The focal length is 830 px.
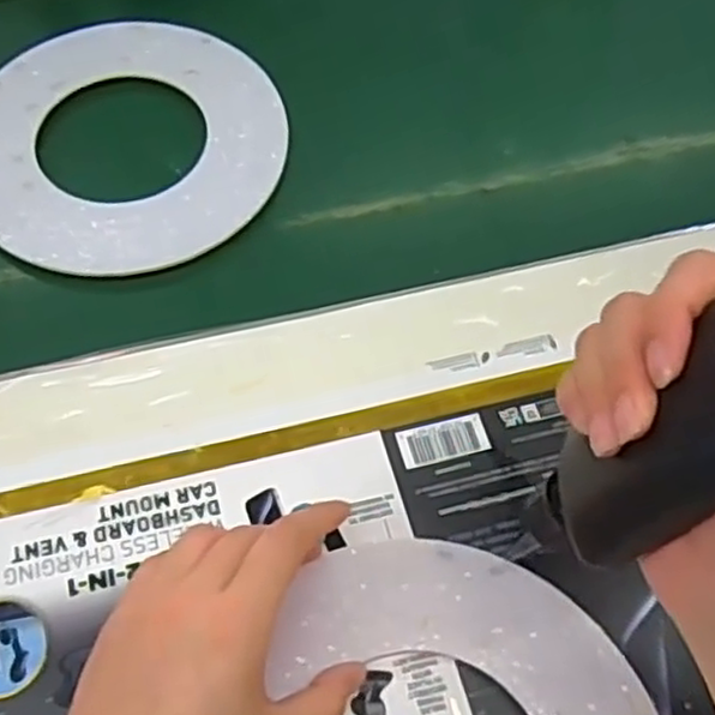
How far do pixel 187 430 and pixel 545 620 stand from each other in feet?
0.604

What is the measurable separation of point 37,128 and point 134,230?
9.7 cm

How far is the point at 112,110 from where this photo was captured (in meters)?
0.497

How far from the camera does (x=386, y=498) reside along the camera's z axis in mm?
393

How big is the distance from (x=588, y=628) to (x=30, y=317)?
390 millimetres

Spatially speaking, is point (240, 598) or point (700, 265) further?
point (240, 598)

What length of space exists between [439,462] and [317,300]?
0.500ft

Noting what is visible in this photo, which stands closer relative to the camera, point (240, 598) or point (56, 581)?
point (240, 598)

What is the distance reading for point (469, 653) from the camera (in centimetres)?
35.4

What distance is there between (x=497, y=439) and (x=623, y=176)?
0.195m

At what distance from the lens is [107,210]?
0.461 meters

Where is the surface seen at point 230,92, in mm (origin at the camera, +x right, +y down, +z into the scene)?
(-78, -163, 507)

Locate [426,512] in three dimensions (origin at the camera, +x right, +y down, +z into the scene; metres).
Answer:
(0.032, 0.072, 0.391)

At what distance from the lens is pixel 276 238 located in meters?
0.490

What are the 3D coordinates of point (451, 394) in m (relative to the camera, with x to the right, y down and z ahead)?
(0.046, 0.018, 0.420)

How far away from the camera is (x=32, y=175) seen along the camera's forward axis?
1.534ft

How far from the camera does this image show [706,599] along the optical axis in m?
0.271

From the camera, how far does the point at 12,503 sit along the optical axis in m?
0.377

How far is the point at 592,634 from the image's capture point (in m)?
0.360

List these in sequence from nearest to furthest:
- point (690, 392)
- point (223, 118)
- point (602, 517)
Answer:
1. point (690, 392)
2. point (602, 517)
3. point (223, 118)

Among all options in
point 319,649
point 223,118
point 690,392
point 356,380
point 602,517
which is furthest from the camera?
point 223,118

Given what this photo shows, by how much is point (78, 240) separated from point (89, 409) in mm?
103

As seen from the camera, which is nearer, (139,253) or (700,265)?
(700,265)
